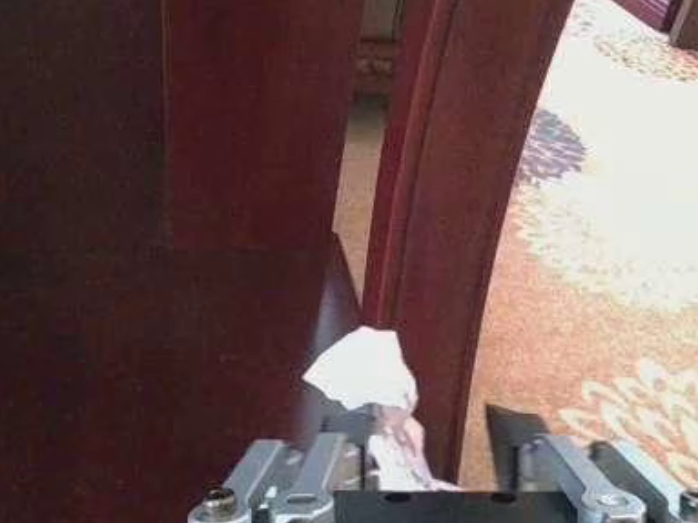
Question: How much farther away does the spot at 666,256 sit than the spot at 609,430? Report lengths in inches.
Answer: About 11.1 inches

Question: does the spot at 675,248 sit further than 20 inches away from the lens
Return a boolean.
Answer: True

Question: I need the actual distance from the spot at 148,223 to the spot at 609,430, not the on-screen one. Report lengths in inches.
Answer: About 21.3 inches

